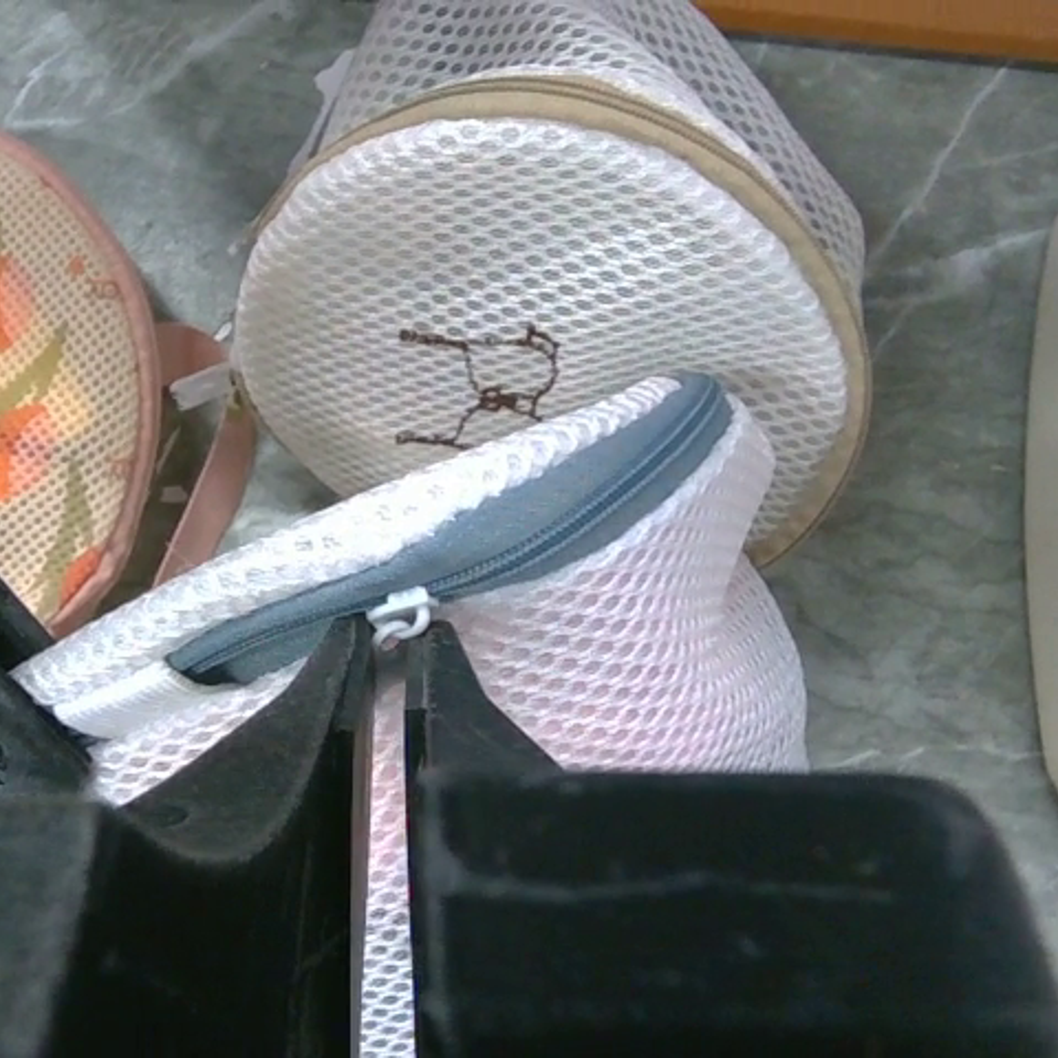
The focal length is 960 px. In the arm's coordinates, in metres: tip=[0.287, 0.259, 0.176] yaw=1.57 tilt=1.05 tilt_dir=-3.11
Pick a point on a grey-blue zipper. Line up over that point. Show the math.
Grey-blue zipper: at (538, 527)
Going straight down, the gripper lands at: (448, 672)
Gap right in the picture ~ 0.022 m
Gap up in the picture ~ 0.017 m
Picture right, in the arm's axes = (cos(yaw), sin(yaw)) = (cos(1.57), sin(1.57)) = (0.001, 1.000)
Picture up, in the arm's axes = (-sin(yaw), cos(yaw)) = (-1.000, 0.001)
Move = gap right * picture right + gap up * picture up = 0.022 * (0.001, 1.000) + 0.017 * (-1.000, 0.001) = (-0.017, 0.022) m
Target = tip + move = (0.287, 0.259) + (-0.017, 0.022) = (0.270, 0.281) m
Length of the move = sqrt((-0.017)**2 + 0.022**2) = 0.028 m
Already lined up (within 0.02 m)? 0.028 >= 0.02, so no
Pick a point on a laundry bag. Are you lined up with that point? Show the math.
Laundry bag: at (558, 225)
Going straight down, the gripper lands at: (448, 672)
Gap right in the picture ~ 0.029 m
Gap up in the picture ~ 0.089 m
Picture right, in the arm's axes = (cos(yaw), sin(yaw)) = (cos(1.57), sin(1.57)) = (0.001, 1.000)
Picture up, in the arm's axes = (-sin(yaw), cos(yaw)) = (-1.000, 0.001)
Move = gap right * picture right + gap up * picture up = 0.029 * (0.001, 1.000) + 0.089 * (-1.000, 0.001) = (-0.089, 0.029) m
Target = tip + move = (0.287, 0.259) + (-0.089, 0.029) = (0.198, 0.288) m
Length of the move = sqrt((-0.089)**2 + 0.029**2) = 0.094 m
Lined up (within 0.02 m)? 0.094 >= 0.02, so no
